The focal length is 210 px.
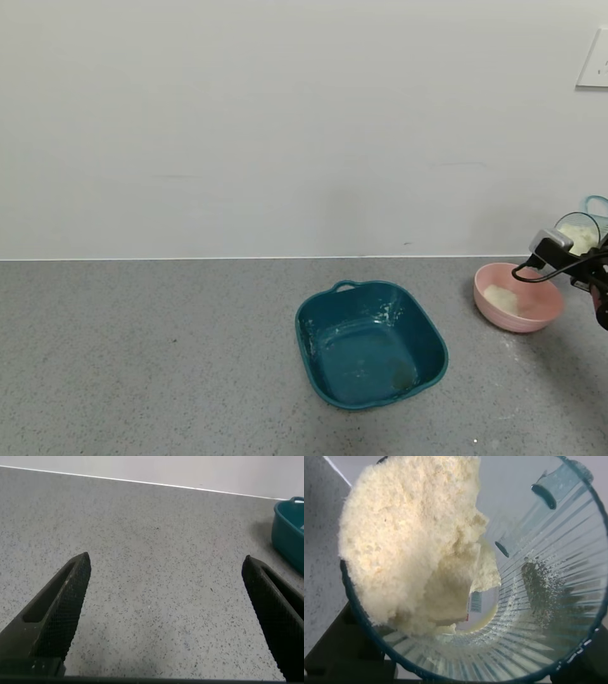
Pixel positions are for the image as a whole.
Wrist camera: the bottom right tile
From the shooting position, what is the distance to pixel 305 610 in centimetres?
21.7

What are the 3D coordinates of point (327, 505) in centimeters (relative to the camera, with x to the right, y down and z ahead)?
(-16.8, -8.4, 25.8)

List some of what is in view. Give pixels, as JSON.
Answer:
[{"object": "cup", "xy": [546, 613]}, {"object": "clumpy powder mass", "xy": [413, 538]}]

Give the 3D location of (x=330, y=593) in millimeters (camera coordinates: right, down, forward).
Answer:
(-164, 31, 257)

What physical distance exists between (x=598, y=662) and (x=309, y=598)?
26.2 centimetres

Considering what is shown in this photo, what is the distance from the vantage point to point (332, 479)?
0.266 m

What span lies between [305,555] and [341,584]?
2.75 inches

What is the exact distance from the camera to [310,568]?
225 mm

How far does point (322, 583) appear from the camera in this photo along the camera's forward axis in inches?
9.56

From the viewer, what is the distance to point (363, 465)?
27.3 centimetres

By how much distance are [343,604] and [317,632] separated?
57 millimetres

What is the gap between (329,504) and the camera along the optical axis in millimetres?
260

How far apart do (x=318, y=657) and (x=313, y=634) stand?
209 mm

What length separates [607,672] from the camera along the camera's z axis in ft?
0.225

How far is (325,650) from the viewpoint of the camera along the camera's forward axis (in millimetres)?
66
